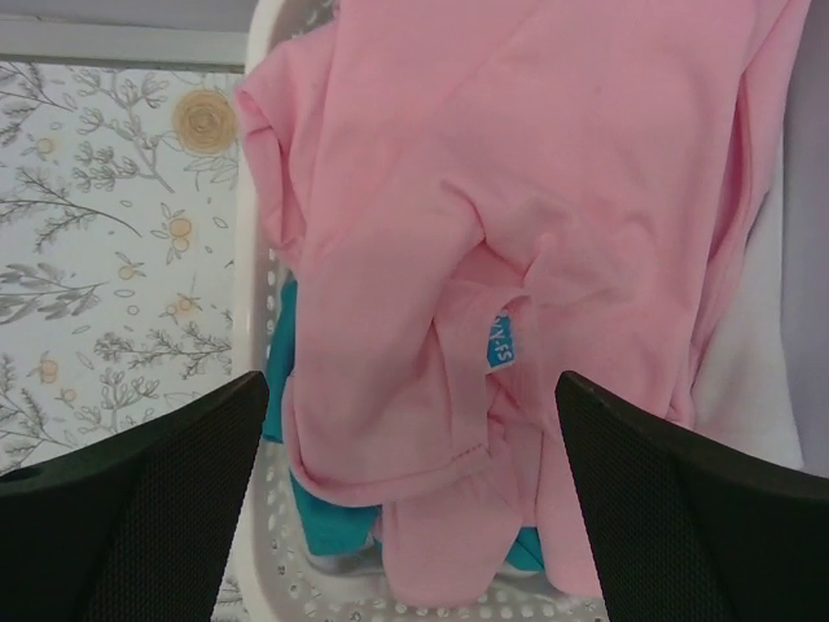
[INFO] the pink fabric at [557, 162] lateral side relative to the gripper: right
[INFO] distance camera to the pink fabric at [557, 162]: 203 mm
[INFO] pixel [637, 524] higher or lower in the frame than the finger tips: lower
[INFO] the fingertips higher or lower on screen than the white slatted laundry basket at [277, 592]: higher
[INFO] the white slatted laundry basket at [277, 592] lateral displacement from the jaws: left by 60 mm
